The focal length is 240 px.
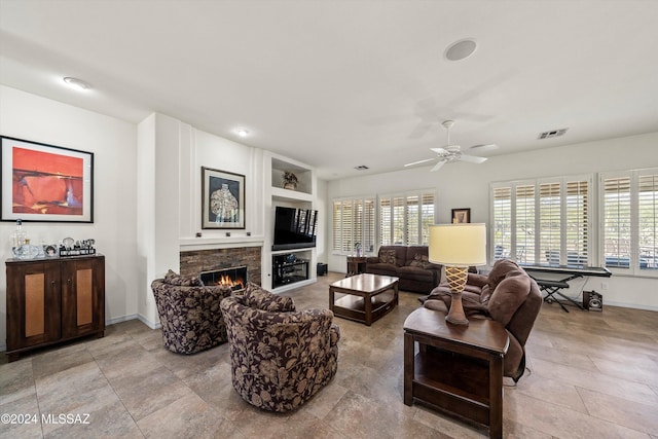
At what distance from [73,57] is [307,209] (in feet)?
15.1

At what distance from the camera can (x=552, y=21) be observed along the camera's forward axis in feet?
6.06

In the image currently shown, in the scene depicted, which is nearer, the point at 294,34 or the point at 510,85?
the point at 294,34

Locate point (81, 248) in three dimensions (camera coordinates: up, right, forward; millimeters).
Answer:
(-370, -3175, 3088)

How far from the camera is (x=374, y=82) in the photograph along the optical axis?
2.66 m

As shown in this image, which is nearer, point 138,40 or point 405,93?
point 138,40

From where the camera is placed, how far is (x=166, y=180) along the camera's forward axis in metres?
3.54

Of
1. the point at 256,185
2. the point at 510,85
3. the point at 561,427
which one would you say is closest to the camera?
the point at 561,427

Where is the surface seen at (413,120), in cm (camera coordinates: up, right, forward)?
(148, 128, 362)

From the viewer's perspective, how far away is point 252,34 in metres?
2.02

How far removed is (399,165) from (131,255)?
5758mm

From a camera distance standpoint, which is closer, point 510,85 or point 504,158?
point 510,85

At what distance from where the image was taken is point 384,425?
176 cm

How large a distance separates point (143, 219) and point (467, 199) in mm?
6467

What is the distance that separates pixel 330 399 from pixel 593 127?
554 centimetres

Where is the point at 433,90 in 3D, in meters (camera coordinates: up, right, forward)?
(1.50, 1.22, 2.81)

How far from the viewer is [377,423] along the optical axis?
5.82ft

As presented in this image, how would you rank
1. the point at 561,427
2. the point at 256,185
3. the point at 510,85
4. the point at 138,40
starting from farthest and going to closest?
the point at 256,185 > the point at 510,85 > the point at 138,40 > the point at 561,427

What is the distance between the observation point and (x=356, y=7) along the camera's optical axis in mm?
1752

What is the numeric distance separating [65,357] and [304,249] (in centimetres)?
413

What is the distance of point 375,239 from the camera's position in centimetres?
701

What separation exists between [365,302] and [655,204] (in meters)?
5.23

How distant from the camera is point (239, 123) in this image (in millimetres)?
3793
